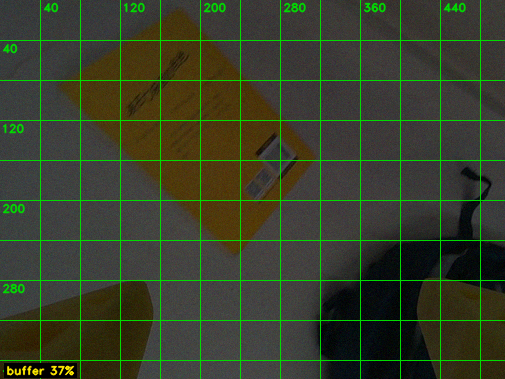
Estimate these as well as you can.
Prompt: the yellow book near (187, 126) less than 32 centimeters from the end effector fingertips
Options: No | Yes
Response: Yes

